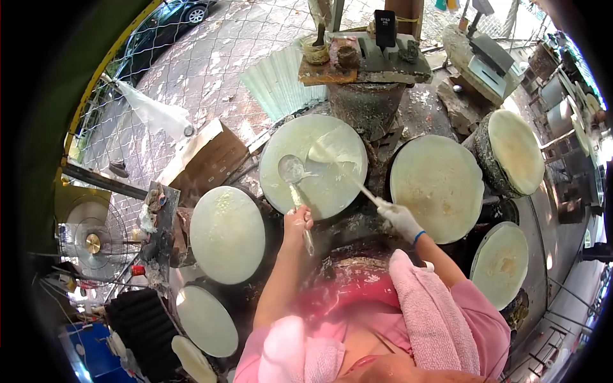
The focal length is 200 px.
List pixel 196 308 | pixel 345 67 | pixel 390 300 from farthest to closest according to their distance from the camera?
pixel 196 308
pixel 345 67
pixel 390 300

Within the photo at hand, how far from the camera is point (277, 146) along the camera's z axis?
27.03 inches

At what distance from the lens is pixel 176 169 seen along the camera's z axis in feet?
3.546

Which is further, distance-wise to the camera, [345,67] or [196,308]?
[196,308]

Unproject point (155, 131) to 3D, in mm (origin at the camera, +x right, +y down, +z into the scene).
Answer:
(-1083, -474, 874)

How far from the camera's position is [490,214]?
672 millimetres

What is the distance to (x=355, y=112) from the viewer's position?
780 millimetres

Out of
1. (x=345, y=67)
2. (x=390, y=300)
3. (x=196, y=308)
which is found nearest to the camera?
(x=390, y=300)

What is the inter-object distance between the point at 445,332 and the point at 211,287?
922 mm

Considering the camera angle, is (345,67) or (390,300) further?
(345,67)

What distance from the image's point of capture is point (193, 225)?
2.331ft

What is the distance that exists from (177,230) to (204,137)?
0.645 metres

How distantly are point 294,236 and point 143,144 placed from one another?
3136mm

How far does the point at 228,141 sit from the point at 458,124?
1943mm

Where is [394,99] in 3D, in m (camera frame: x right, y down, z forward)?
(0.317, -0.452, 0.722)

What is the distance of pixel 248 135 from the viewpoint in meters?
1.669

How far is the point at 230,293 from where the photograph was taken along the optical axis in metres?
0.774

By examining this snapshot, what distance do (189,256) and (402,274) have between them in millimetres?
1011

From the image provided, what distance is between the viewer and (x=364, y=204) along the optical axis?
953mm

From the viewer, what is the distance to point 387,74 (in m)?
0.551

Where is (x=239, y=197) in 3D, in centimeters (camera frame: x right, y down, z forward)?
(-31.2, -2.5, 70.1)

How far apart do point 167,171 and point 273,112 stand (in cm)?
91.9
